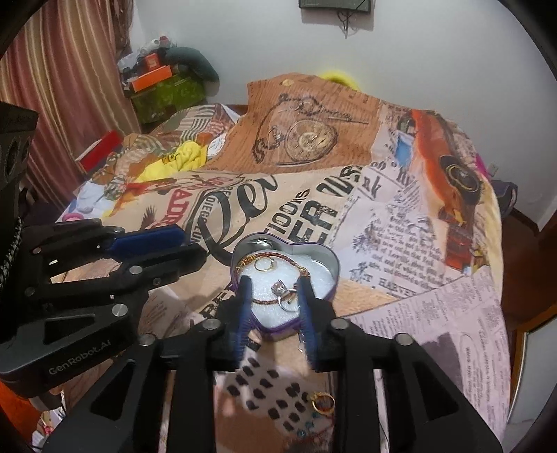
I'm trying to tell which is farther from the camera, the spot at <236, 329> or the spot at <305, 58>.
It would be the spot at <305, 58>.
Depth reading at the spot at <276, 52> in meters?
Close to 1.031 m.
What distance is the spot at <238, 227> from the camera at in meters?
About 0.283 m from the camera.
